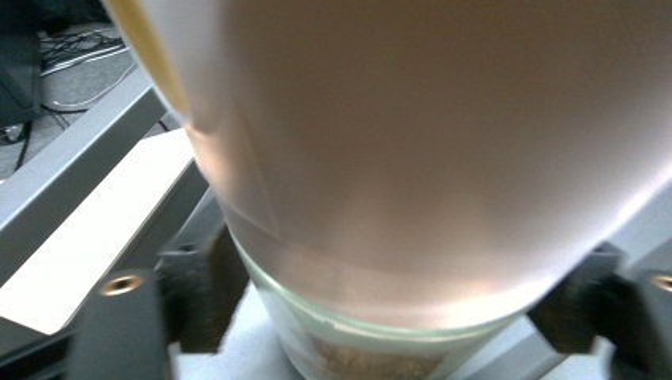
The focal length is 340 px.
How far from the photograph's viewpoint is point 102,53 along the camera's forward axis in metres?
1.837

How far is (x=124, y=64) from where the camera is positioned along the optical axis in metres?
1.775

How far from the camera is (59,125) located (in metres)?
1.480

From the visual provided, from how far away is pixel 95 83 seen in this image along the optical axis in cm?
167.2

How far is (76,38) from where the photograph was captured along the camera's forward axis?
1913 mm

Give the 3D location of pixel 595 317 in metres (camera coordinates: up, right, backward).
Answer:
(-0.028, 0.056, -0.073)

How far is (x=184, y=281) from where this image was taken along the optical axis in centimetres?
7.1

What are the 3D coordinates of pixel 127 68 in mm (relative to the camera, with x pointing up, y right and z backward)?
(621, -1062, -1750)

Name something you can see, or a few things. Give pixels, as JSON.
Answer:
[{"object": "cup", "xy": [412, 159]}]

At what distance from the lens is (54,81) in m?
1.682

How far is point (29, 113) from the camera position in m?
1.490
